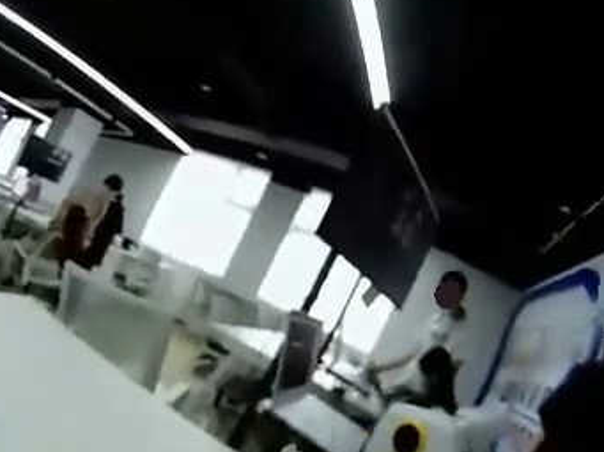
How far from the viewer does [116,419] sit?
1.982 feet

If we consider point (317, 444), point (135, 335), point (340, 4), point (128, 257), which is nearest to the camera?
point (317, 444)

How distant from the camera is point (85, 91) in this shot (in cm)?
466.3

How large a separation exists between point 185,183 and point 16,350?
501.1 centimetres

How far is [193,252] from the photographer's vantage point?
5051mm

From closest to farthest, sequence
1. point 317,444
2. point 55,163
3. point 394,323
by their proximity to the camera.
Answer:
point 317,444, point 55,163, point 394,323

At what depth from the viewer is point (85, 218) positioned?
2.524 metres

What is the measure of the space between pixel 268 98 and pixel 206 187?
209.5 centimetres

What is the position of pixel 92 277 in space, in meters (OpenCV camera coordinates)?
(-0.646, 0.139, 1.030)

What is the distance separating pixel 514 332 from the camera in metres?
3.716

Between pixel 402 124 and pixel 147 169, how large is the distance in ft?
13.498

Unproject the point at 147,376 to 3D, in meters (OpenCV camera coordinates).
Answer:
(-0.452, 0.434, 0.970)

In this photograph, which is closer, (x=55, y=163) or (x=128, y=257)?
(x=55, y=163)

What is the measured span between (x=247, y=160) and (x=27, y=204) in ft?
10.315

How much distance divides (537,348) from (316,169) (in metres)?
3.145

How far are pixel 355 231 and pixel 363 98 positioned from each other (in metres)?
2.582

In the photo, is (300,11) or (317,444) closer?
(317,444)

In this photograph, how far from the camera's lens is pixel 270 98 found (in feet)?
12.155

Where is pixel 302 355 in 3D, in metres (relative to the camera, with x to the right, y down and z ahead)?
(0.004, 0.354, 0.992)

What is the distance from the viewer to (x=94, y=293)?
101.6cm

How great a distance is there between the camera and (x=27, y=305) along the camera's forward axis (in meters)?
0.902

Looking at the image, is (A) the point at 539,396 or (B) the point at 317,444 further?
(A) the point at 539,396

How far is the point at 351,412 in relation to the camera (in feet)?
5.820
